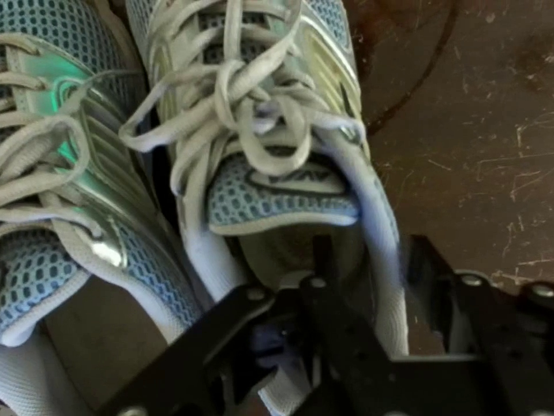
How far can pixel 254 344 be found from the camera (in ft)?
0.379

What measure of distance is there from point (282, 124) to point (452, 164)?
5.96 inches

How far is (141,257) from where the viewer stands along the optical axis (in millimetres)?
145

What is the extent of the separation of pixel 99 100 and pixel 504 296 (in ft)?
0.518

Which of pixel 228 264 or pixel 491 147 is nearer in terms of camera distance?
pixel 228 264

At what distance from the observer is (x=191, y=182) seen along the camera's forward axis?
0.446 feet

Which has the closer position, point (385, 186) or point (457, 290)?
point (457, 290)

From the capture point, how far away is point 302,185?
0.135 meters

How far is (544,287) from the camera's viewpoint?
117 millimetres

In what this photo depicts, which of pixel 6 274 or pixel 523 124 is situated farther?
pixel 523 124

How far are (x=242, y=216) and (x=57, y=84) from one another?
9.0 centimetres

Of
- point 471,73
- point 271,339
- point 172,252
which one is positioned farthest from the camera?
point 471,73

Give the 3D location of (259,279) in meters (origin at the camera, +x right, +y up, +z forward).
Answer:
(-0.006, -0.027, 0.163)

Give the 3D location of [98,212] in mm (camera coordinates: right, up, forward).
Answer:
(-57, -2, 139)

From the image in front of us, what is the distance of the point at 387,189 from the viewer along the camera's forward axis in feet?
0.803

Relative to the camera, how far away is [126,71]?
189 mm

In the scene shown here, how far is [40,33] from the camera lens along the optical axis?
169 millimetres

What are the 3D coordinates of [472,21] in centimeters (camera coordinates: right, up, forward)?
(11.1, 10.6, 23.6)

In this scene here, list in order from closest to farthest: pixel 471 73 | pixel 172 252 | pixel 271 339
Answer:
pixel 271 339 → pixel 172 252 → pixel 471 73

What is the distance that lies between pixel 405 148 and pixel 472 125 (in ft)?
0.137

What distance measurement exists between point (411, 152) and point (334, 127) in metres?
0.124

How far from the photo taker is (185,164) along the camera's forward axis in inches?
5.37

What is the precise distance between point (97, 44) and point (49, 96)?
0.126ft
